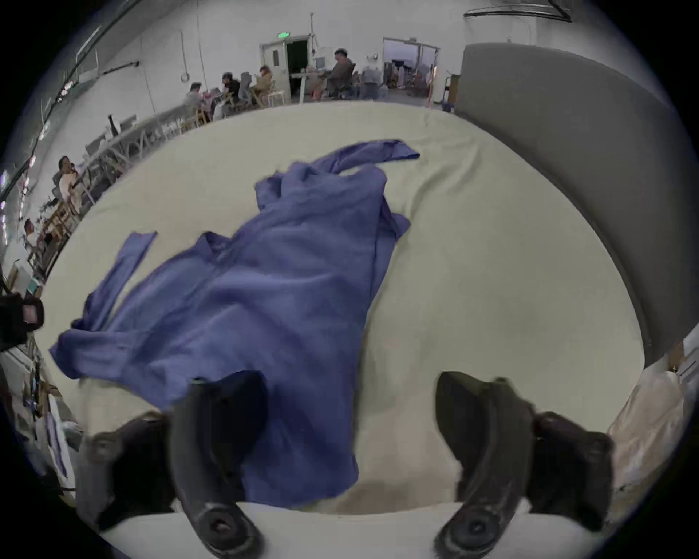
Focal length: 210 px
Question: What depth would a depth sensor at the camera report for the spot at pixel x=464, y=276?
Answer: 18.1 cm

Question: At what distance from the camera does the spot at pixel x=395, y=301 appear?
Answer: 16.5 cm

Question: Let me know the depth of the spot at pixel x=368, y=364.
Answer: 13.7 cm

